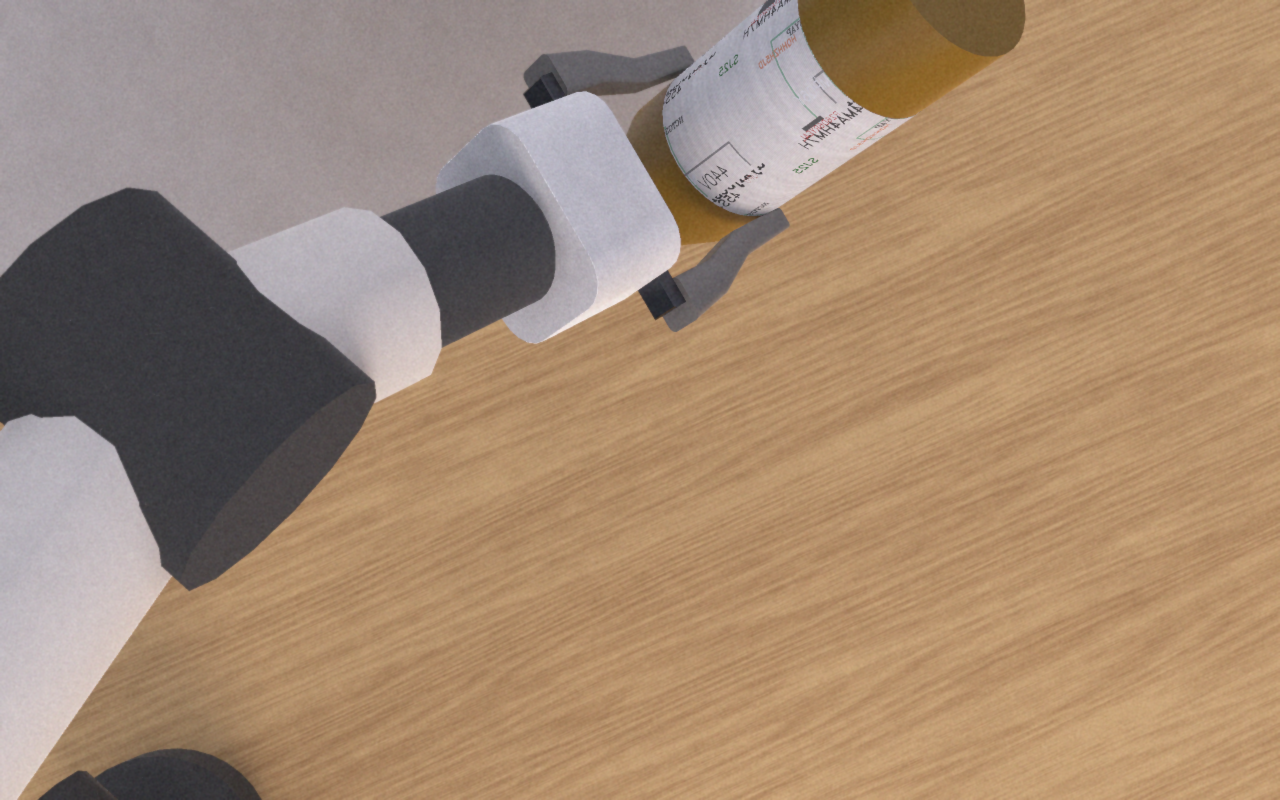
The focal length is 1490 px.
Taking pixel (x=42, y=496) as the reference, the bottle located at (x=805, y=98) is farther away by 12 cm.
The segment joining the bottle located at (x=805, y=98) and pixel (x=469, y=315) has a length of 13 cm.
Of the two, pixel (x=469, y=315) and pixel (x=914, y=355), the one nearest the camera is pixel (x=469, y=315).
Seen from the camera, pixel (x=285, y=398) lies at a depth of 36 cm.
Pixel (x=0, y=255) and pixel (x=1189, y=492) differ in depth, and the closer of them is pixel (x=1189, y=492).
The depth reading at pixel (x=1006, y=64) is 74 cm.
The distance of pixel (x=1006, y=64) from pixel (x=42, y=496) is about 54 cm.
